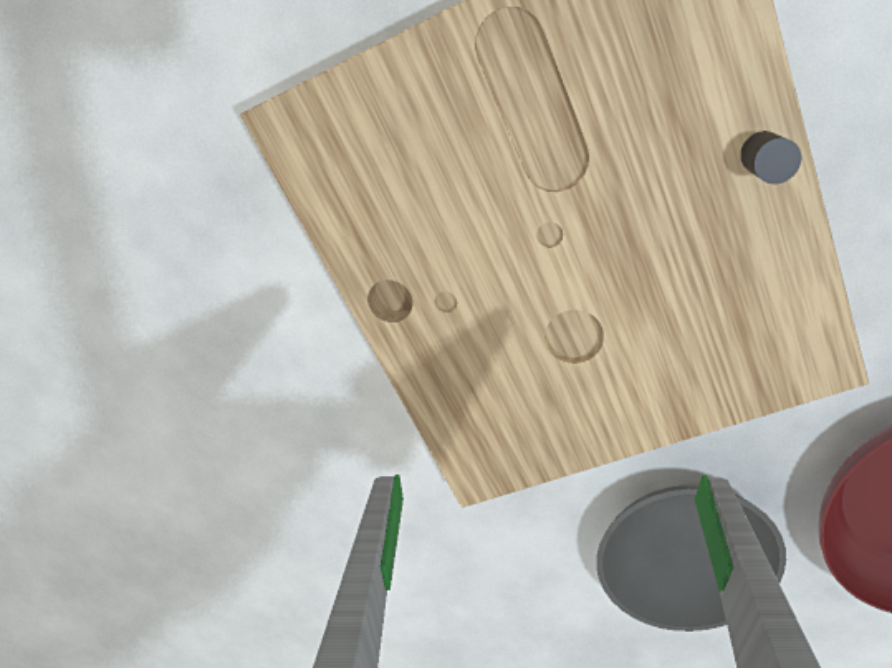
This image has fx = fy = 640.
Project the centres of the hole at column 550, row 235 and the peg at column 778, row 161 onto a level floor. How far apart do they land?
around 80mm
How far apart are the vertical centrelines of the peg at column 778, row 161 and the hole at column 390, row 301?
around 151mm
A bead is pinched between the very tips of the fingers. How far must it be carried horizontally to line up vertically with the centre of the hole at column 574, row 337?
around 25mm
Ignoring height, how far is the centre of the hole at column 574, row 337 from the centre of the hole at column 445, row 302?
around 54mm
